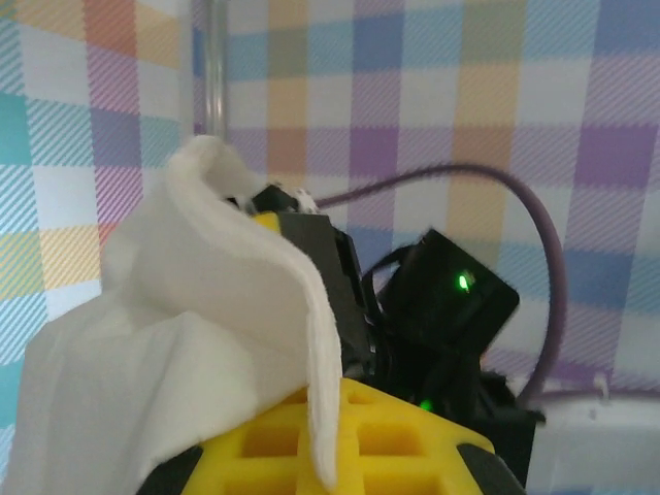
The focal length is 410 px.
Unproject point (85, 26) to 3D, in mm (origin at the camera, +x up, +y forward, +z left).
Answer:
(318, 573, 342)

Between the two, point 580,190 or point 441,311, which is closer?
point 441,311

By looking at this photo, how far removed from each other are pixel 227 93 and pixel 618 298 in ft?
2.470

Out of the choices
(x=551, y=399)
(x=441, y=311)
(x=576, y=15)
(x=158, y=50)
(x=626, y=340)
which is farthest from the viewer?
(x=158, y=50)

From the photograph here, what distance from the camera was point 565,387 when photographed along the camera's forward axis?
2.084 ft

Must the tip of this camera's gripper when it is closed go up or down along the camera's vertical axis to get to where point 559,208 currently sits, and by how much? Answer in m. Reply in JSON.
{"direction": "up", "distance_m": 0.094}

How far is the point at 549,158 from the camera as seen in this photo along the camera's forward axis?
1.922 feet

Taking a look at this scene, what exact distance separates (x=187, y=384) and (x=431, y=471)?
4.2cm

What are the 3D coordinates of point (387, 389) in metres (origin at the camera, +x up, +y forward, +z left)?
(-0.082, 0.237, -0.037)

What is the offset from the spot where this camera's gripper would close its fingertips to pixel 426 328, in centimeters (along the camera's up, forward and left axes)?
(-1.1, 14.1, -5.8)

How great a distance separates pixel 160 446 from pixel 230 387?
15 millimetres

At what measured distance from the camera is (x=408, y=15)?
629mm

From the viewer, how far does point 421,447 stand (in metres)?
0.068

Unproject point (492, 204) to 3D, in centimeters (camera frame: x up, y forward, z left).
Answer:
(6.8, 62.4, -26.0)

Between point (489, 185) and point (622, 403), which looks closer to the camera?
point (622, 403)

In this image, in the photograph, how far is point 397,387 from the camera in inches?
9.64

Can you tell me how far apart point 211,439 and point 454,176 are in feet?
2.080

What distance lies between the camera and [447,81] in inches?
24.62

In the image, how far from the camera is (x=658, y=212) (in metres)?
0.542

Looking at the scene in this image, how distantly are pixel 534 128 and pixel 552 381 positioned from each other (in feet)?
1.299

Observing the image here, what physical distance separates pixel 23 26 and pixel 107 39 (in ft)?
0.385

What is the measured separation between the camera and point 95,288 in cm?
64.1

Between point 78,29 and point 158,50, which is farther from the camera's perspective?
point 158,50

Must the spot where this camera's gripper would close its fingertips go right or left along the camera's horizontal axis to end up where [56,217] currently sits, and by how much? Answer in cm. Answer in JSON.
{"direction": "left", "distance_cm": 38.3}

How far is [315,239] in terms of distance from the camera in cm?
15.1

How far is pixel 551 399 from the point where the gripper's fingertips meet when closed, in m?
0.242

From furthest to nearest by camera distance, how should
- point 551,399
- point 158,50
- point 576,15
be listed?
point 158,50, point 576,15, point 551,399
